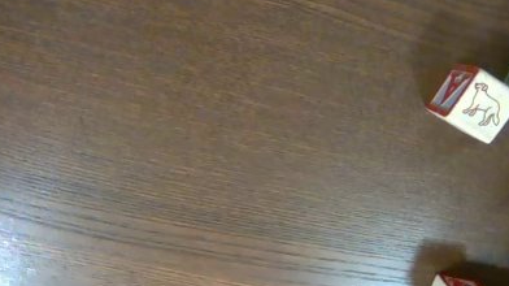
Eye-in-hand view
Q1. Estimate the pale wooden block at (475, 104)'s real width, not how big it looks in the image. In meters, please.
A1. 0.038 m

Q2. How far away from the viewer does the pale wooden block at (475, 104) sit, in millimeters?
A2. 220 mm

